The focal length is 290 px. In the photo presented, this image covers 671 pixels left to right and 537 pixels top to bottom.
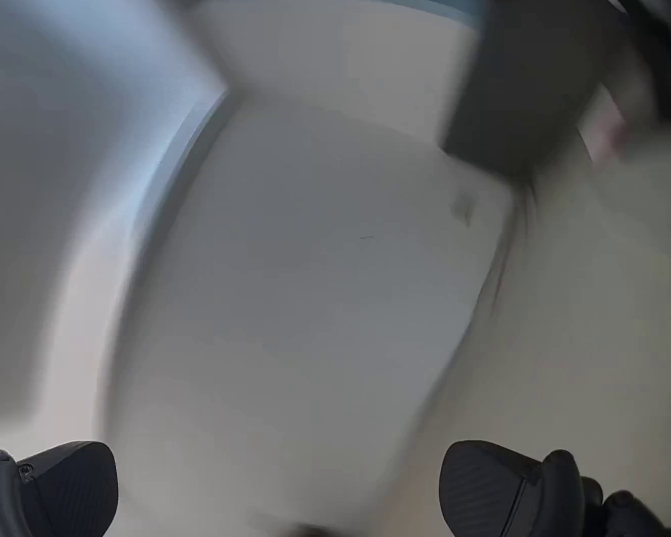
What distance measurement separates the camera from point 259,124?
1.69 meters

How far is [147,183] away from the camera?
5.621 feet

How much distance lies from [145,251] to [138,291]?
284 mm

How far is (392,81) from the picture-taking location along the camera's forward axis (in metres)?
1.24

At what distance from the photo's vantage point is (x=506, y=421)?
58.6cm

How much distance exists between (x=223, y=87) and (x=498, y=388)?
2.17m

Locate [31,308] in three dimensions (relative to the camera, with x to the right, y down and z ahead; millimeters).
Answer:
(-2034, 200, 1153)

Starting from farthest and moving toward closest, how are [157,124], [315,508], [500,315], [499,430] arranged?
[157,124]
[315,508]
[500,315]
[499,430]

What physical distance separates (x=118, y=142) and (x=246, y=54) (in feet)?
3.26

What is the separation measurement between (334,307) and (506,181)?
3.817 feet

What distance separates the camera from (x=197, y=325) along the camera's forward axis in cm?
151.9

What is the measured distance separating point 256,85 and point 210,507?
2.94 meters

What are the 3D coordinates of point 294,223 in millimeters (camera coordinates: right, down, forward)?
(-217, -249, 1543)

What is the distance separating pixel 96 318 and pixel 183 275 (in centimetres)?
92.0

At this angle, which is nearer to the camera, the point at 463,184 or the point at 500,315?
the point at 500,315

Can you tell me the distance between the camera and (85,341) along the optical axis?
157.7 centimetres

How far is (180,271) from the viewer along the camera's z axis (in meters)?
1.59

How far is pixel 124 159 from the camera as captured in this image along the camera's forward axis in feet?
4.87

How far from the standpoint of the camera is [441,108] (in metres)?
1.25

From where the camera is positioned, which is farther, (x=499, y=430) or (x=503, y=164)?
(x=503, y=164)

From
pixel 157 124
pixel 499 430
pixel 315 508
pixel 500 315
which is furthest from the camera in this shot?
pixel 157 124

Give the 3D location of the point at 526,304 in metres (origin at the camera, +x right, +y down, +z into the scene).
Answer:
(0.630, 0.094, 0.816)

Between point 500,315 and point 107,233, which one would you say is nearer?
point 500,315
